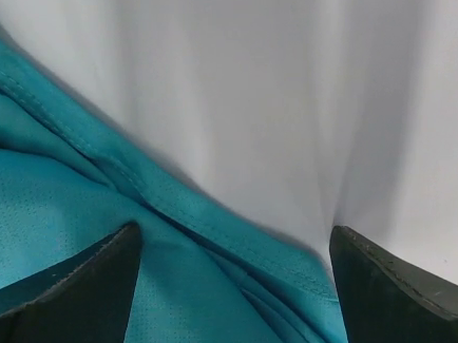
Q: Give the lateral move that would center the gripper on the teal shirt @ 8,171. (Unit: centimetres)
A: Left 7.6 centimetres
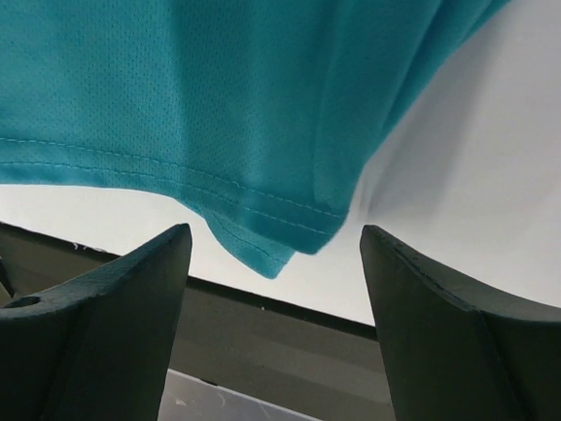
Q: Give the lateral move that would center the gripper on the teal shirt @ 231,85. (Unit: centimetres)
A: Left 1.4 centimetres
